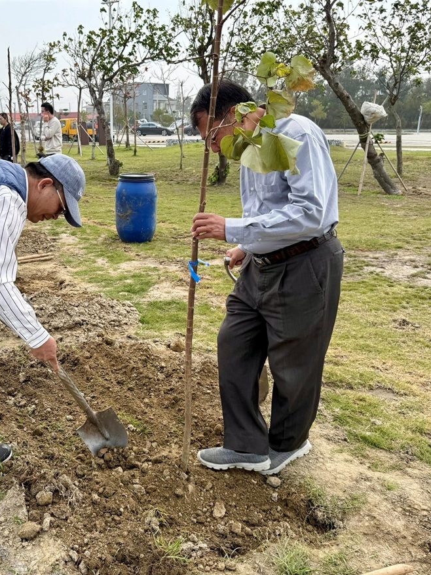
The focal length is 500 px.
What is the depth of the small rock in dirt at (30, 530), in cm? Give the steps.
Opposite edges: (18, 530), (40, 530)
Actual span ≈ 9.1 cm
Apparent span = 40 - 18 = 22 px
Depth = focal length × actual span / apparent span = 500 × 9.1 / 22 = 206.8 cm
